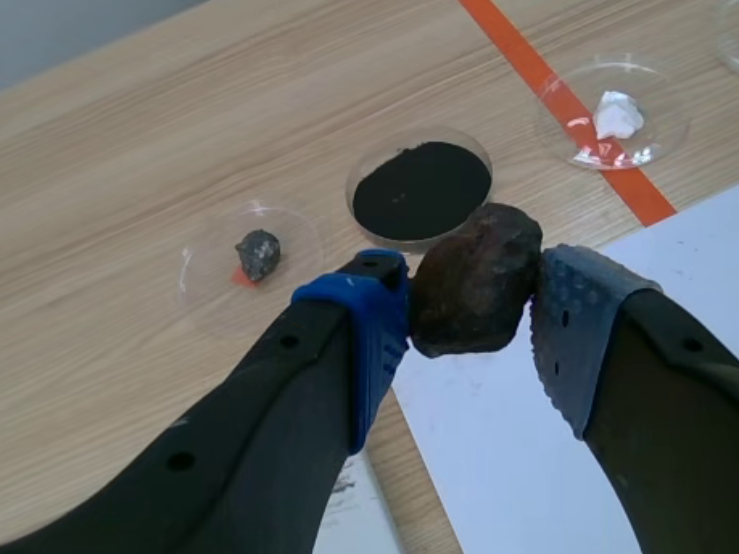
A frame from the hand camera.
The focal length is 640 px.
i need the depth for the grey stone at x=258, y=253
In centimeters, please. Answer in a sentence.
The camera is separated from the grey stone at x=258, y=253 by 36.8 cm.

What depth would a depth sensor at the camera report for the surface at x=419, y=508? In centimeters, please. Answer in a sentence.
The image puts the surface at x=419, y=508 at a depth of 28.5 cm.

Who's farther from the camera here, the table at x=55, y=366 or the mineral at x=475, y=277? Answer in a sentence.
Comparing the table at x=55, y=366 with the mineral at x=475, y=277, the object at greater depth is the table.

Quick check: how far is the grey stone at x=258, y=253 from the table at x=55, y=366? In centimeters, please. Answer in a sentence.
In the real scene, the grey stone at x=258, y=253 and the table at x=55, y=366 are separated by 13.9 cm, point to point.

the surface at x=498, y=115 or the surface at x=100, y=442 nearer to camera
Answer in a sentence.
Looking at the surface at x=498, y=115 and the surface at x=100, y=442, the camera sits closer to the surface at x=100, y=442.

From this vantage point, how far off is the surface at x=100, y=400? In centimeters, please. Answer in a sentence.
The surface at x=100, y=400 sits 36.3 cm from the camera.

